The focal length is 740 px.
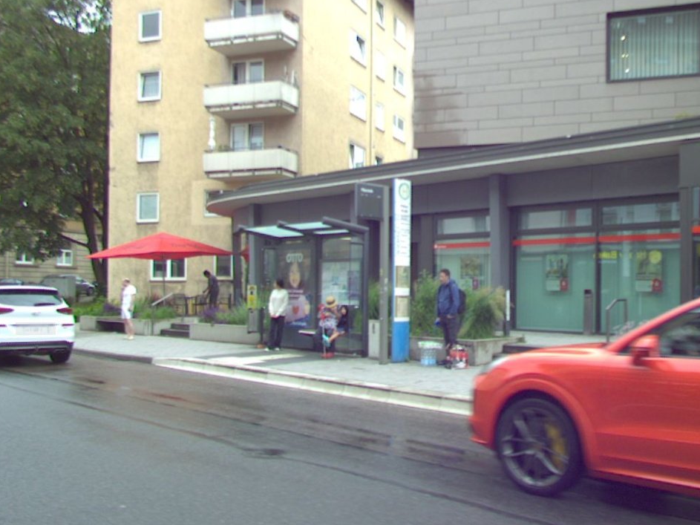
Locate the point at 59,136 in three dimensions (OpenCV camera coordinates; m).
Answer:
(-13.99, -5.97, 37.67)

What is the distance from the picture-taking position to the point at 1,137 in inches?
1387

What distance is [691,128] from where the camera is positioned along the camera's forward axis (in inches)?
541

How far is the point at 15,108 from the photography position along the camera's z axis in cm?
3545

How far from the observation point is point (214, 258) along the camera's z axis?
109ft

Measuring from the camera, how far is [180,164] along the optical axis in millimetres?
34120

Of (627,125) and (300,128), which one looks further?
(300,128)

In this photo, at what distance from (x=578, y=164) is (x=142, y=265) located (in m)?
23.4

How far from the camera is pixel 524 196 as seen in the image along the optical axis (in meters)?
17.7

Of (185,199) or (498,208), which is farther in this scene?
(185,199)

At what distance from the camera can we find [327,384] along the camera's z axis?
11.9 m

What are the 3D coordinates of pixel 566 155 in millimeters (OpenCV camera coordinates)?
(4752, -2281, 15889)

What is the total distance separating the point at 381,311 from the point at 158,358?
531 centimetres

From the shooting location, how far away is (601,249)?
648 inches

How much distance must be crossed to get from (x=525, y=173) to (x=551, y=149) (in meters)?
1.68

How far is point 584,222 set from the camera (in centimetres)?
1715

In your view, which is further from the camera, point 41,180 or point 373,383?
point 41,180

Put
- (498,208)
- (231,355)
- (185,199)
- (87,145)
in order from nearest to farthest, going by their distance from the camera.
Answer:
(231,355)
(498,208)
(185,199)
(87,145)

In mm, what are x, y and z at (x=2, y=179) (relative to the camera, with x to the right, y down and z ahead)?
(-15939, -3734, 36055)

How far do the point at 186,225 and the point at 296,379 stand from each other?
2263 centimetres

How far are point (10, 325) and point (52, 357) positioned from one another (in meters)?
1.39

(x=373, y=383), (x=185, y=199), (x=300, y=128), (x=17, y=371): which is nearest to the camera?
(x=373, y=383)

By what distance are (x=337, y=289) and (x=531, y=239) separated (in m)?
5.18
